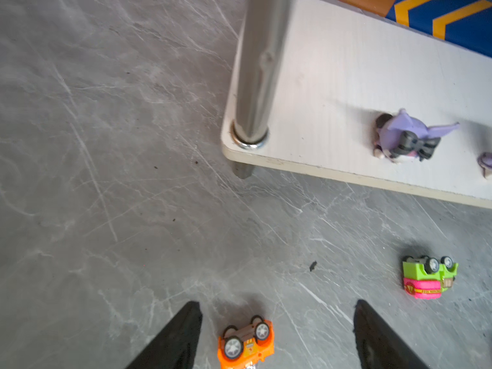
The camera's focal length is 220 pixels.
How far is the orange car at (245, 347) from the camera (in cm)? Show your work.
Real span ≈ 3.8 cm
Endpoints: (224, 331), (263, 360)
Apparent span = √((263 − 224)² + (360 − 331)²) = 49 px
Distance from the camera = focal length × real span ÷ apparent span = 220 × 3.8 ÷ 49 = 17.1 cm
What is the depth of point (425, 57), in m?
0.256
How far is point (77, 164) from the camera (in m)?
0.197
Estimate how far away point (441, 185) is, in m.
0.199
